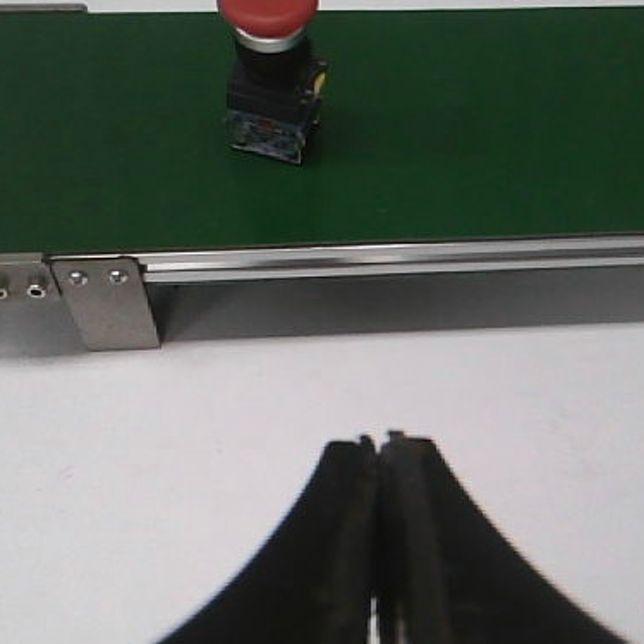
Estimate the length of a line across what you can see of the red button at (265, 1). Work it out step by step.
Actual size: about 3.7 cm
Edge pixels: (217, 1), (316, 1)
Size in pixels = 316 - 217 = 99 px
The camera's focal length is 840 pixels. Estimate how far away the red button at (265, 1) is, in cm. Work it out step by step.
Distance from the camera = focal length * actual size / size in pixels = 840 * 3.7 / 99 = 31.4 cm
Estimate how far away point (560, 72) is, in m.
0.41
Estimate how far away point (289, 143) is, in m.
0.36
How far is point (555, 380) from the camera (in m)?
0.40
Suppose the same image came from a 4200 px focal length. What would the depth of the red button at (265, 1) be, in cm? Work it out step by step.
Distance from the camera = focal length * actual size / size in pixels = 4200 * 3.7 / 99 = 157.0 cm
